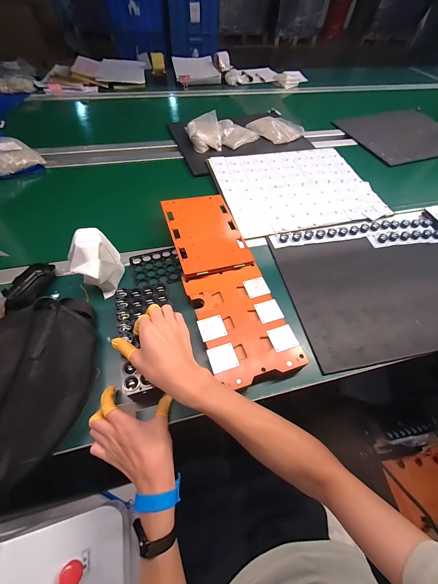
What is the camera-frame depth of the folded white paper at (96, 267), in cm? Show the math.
Edges: (72, 238), (122, 276)
Real size across the line of sight ≈ 12.7 cm
Apparent size = √((122 − 72)² + (276 − 238)²) = 63 px
Focal length ≈ 240 px
Depth = focal length × real size / apparent size = 240 × 12.7 / 63 = 48.4 cm
